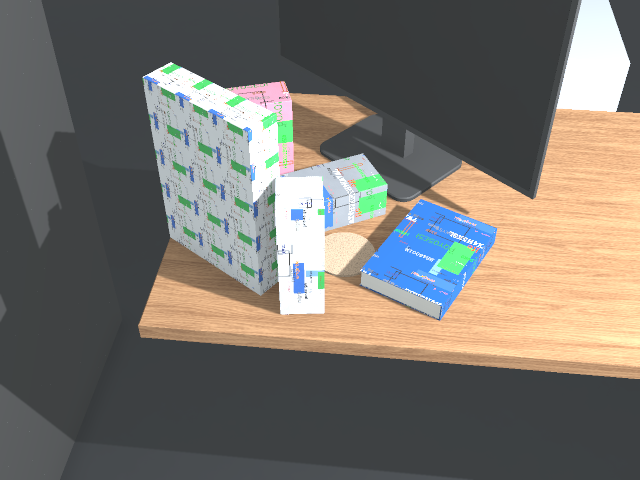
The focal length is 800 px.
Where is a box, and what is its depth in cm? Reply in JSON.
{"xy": [216, 173], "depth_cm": 109.1}
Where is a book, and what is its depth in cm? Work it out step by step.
Position in the image: (428, 258)
Edges: (393, 232), (465, 282)
Span in the image = √((465 − 393)² + (282 − 232)²) = 88 px
Actual span ≈ 14.1 cm
Depth = focal length × actual span / span in the image = 800 × 14.1 / 88 = 128.2 cm
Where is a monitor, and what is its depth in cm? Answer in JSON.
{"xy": [437, 82], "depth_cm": 125.8}
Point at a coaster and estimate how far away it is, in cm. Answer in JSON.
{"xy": [346, 254], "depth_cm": 125.1}
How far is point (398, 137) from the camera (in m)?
1.41
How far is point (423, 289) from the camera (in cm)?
115.6
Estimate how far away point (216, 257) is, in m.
1.22
